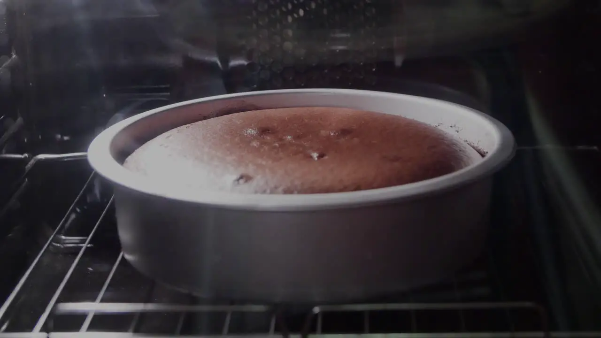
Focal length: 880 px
Measured end to end, the cake seen at (301, 153) is approximately 0.21 meters.
From one end to the other, the pan rim is roughly 0.22 meters.
In terms of distance to the camera, between the cake seen at (301, 153) and the pan rim the larger belongs to the cake.
